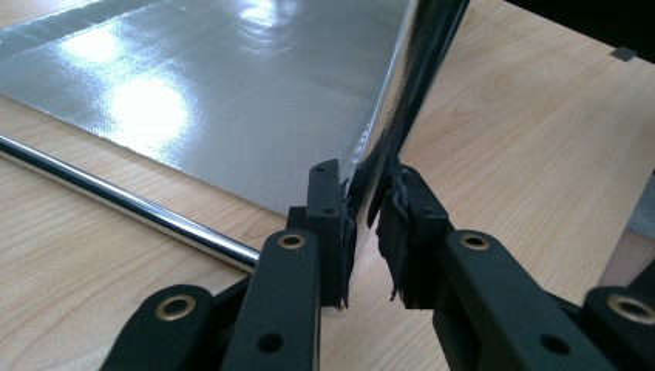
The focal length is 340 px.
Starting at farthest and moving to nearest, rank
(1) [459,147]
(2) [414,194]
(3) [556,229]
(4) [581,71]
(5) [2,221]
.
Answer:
(4) [581,71] → (1) [459,147] → (3) [556,229] → (5) [2,221] → (2) [414,194]

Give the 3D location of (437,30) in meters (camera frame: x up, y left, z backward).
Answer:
(0.032, -0.022, -0.068)

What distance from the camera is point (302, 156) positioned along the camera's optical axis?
0.198 meters

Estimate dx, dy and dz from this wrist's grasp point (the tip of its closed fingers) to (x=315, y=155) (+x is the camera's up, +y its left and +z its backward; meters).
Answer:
(0.020, 0.017, -0.090)

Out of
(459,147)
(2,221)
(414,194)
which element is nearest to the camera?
(414,194)

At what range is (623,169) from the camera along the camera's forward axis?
0.802 ft

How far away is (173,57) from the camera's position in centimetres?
24.7

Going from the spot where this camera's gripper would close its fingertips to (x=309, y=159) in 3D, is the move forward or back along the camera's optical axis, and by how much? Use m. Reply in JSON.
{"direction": "forward", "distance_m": 0.086}

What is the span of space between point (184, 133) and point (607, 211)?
264 mm

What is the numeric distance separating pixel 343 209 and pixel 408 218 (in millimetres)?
17

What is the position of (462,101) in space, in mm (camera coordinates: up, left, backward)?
(69, -111, -274)

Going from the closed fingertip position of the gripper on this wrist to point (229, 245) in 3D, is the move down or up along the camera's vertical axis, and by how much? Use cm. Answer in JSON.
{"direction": "down", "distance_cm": 2.3}

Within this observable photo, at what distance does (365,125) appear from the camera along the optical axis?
229 millimetres

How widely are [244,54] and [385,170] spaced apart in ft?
0.717

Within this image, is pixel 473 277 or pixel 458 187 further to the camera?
pixel 458 187

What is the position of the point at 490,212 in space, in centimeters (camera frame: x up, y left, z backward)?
(-1.5, -9.3, -19.2)

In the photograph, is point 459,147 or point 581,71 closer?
point 459,147

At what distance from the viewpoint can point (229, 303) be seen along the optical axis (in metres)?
0.068

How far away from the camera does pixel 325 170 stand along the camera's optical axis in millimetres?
101

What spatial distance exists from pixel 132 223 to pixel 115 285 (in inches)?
1.18

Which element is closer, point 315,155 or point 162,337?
point 162,337

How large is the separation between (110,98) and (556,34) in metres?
0.513

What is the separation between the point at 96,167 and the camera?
0.550 ft

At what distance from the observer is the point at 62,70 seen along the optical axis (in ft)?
0.710

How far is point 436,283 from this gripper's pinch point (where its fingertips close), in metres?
0.041

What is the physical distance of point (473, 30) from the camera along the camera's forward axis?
39.5cm

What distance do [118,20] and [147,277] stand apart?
0.241 metres
